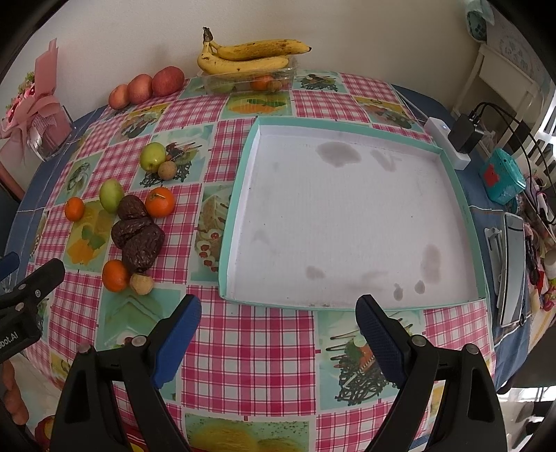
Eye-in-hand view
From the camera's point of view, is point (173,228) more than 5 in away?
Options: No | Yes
Yes

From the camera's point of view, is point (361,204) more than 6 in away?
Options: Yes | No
Yes

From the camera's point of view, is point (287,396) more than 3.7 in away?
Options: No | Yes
Yes

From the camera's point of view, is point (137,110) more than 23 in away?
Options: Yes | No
No

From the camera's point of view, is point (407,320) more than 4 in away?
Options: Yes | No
Yes

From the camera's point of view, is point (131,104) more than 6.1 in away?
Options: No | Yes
Yes

